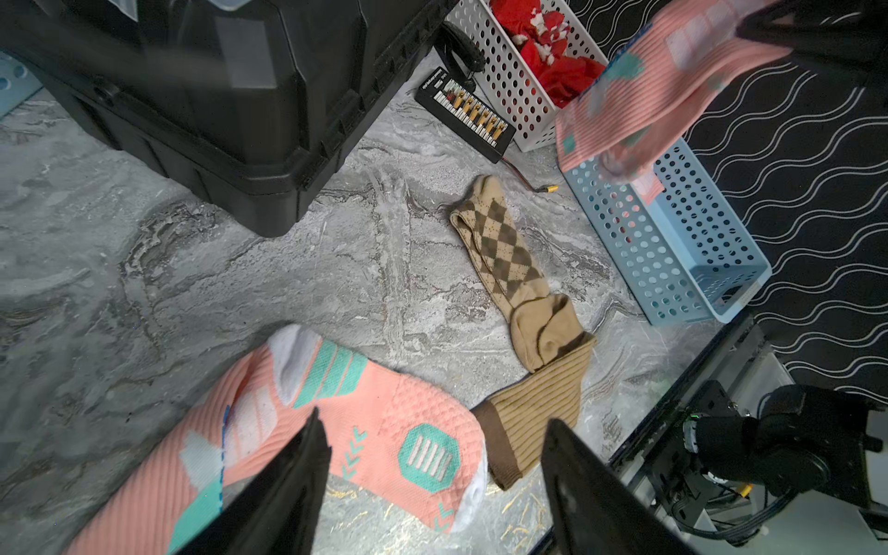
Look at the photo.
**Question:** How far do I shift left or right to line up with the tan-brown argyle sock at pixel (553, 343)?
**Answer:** right: 132 mm

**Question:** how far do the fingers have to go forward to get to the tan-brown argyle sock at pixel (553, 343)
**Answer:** roughly 214 mm

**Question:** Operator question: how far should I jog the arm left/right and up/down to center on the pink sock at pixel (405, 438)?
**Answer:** left: 26 mm and down: 144 mm

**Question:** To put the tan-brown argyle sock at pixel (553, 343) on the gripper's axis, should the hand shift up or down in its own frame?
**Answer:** down

